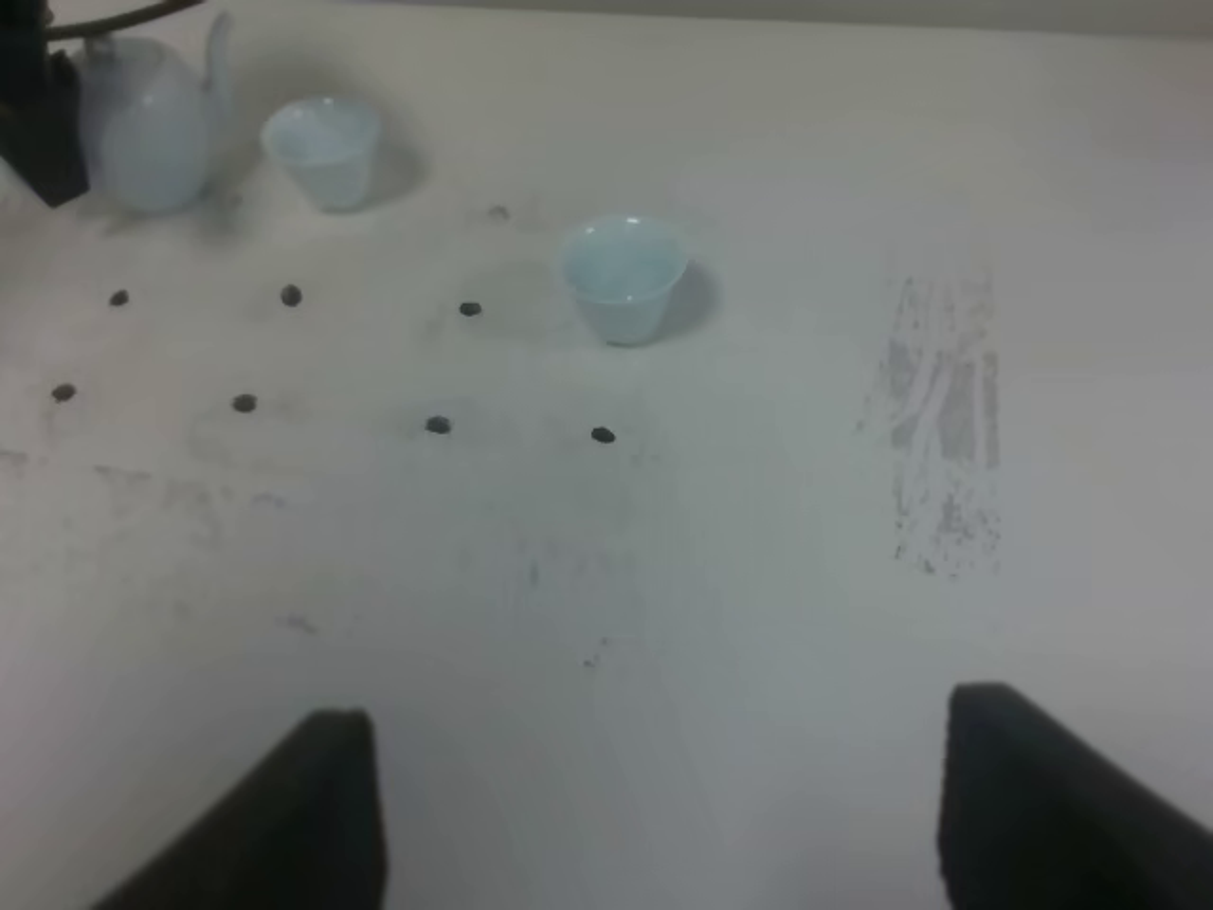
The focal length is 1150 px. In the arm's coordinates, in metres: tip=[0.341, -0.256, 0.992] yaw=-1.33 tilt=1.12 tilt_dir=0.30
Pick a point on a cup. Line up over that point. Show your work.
Cup: pixel (626, 264)
Spot straight below the gripper: below the picture
Error right in the picture: about -0.009 m
Error up in the picture: about 0.355 m
Picture right, in the arm's axes = (cos(yaw), sin(yaw)) = (cos(-1.33), sin(-1.33)) = (0.238, -0.971)
Picture up, in the arm's axes = (-sin(yaw), cos(yaw)) = (0.971, 0.238)
Move = error right * picture right + error up * picture up = -0.009 * (0.238, -0.971) + 0.355 * (0.971, 0.238) = (0.343, 0.093) m
Goal = tip + move = (0.341, -0.256) + (0.343, 0.093) = (0.684, -0.163) m
Length of the move = sqrt(0.343^2 + 0.093^2) = 0.355 m
Already lined up (within 0.02 m)? 0.355 >= 0.02, so no
